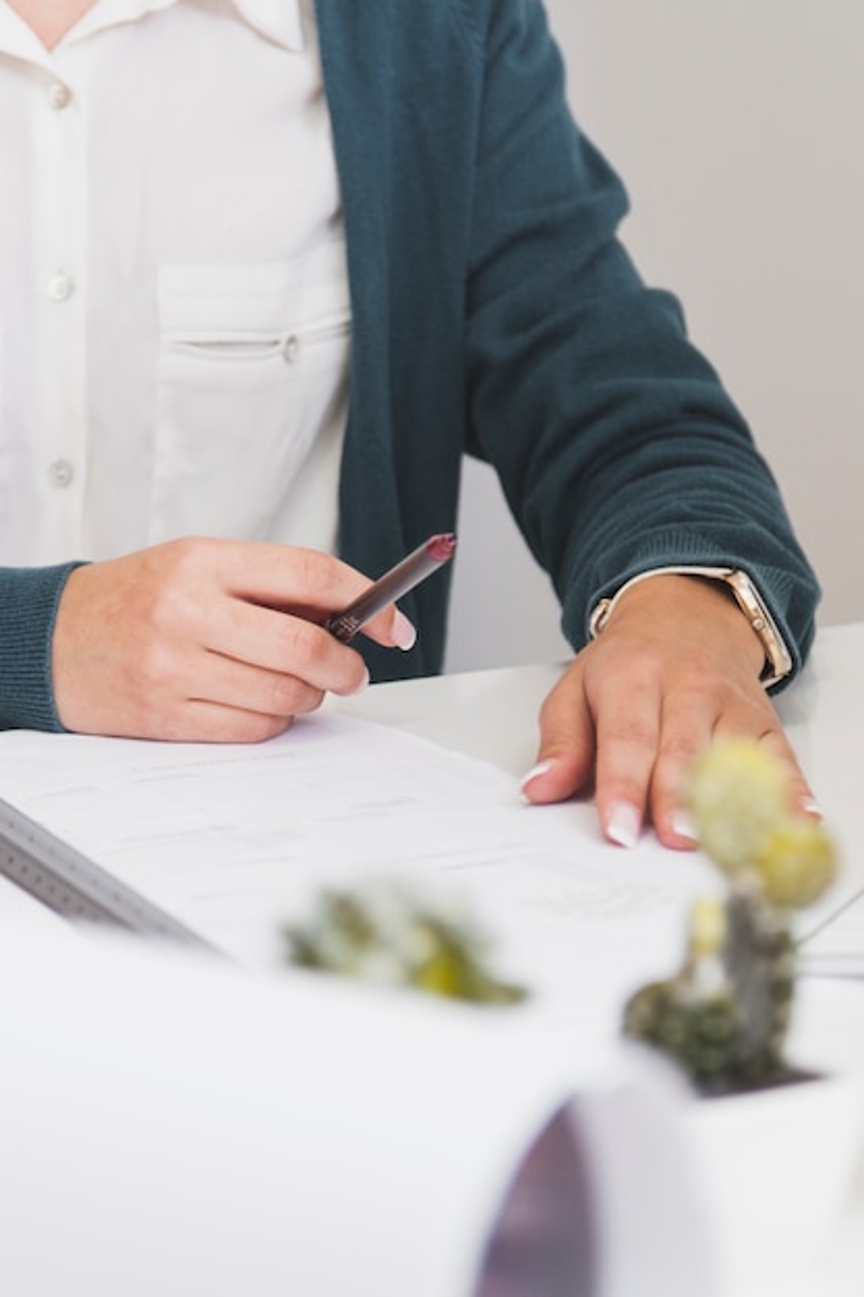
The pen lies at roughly 1.074 meters from the camera.
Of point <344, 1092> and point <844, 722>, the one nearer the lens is point <344, 1092>.
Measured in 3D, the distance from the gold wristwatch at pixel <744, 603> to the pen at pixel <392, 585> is 0.185 meters.
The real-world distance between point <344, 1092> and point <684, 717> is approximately 0.461 meters.
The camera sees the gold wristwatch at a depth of 1.190 meters.
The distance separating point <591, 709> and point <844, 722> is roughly 0.122 meters.
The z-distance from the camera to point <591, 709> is 1.106 meters.
